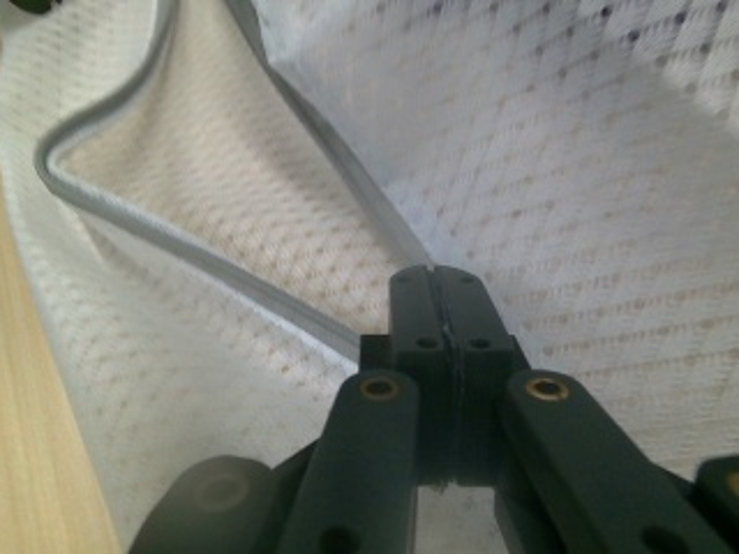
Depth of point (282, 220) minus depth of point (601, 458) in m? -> Around 0.10 metres
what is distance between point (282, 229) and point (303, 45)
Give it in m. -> Around 0.08 metres
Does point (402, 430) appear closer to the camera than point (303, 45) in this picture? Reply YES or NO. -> YES
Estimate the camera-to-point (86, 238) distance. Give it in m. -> Around 0.18 metres
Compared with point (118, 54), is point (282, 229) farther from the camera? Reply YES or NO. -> NO
